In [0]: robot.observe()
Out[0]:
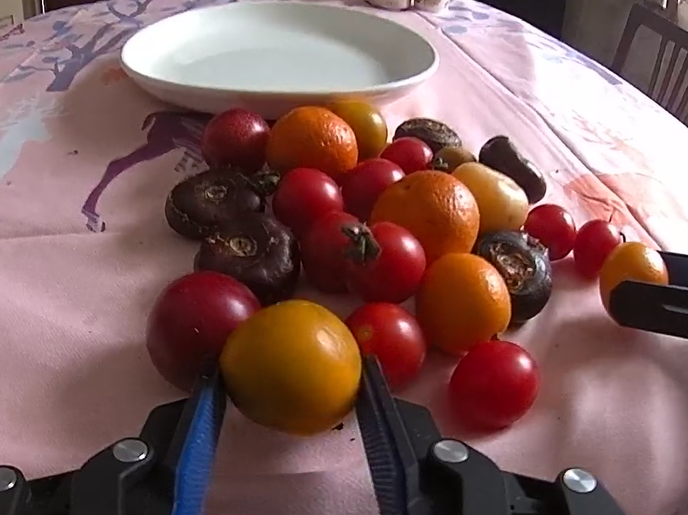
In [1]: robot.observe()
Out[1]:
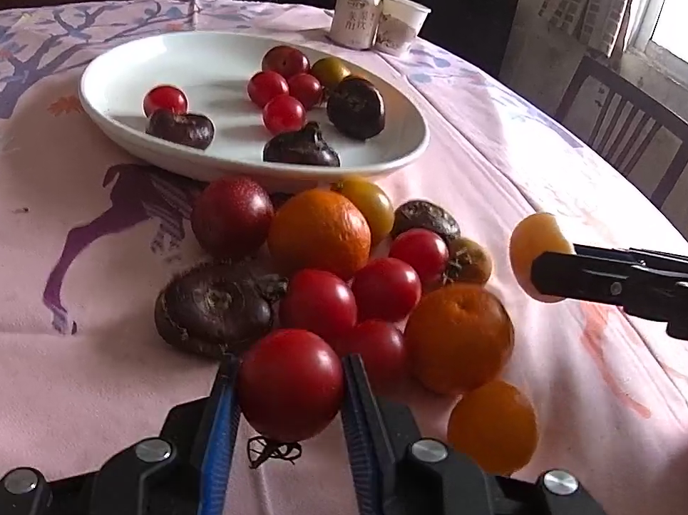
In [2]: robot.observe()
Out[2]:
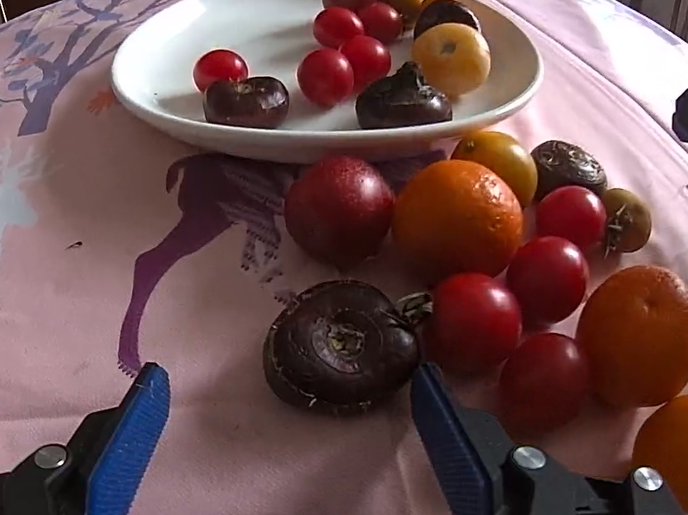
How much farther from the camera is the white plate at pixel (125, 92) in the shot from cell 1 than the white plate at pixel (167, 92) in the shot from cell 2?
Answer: 6.0 centimetres
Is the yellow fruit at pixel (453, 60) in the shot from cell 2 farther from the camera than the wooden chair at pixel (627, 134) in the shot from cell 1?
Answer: no
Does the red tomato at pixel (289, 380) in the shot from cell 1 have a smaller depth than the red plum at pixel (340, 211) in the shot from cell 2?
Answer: yes
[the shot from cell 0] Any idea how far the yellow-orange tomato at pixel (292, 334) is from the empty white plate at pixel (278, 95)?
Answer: 17.4 centimetres
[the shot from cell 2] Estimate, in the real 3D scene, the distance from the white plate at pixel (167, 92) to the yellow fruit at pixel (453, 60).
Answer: 16.2 centimetres
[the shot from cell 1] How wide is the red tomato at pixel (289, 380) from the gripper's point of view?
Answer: 2.7 centimetres
